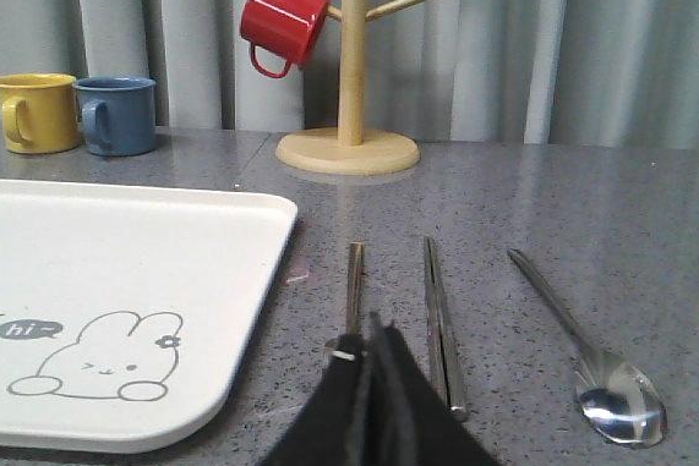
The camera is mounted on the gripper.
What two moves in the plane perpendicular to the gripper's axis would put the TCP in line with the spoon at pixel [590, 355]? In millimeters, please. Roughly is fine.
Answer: It's 110 millimeters right and 101 millimeters down in the gripper's frame.
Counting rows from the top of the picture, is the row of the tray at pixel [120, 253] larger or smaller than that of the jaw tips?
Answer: The row number is smaller for the tray at pixel [120, 253].
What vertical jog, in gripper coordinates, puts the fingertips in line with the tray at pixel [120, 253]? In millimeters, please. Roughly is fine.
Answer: For the arm to point straight at the tray at pixel [120, 253], its up/down shift in the gripper's own frame is 89 millimeters down.
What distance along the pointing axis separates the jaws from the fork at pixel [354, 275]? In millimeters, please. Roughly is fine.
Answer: Roughly 236 millimeters ahead of the tips.
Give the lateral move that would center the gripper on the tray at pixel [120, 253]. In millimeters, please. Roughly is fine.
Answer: For the tray at pixel [120, 253]: 158 millimeters left.
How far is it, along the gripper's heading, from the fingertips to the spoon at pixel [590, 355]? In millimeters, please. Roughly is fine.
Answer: Close to 160 millimeters.
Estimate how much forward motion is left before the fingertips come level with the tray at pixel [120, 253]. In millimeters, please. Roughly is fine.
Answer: About 253 millimeters.
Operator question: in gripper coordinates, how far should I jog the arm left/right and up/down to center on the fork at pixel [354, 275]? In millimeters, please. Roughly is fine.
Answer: To line the gripper up with the fork at pixel [354, 275] in its own frame, it should move 9 millimeters left and 95 millimeters down.
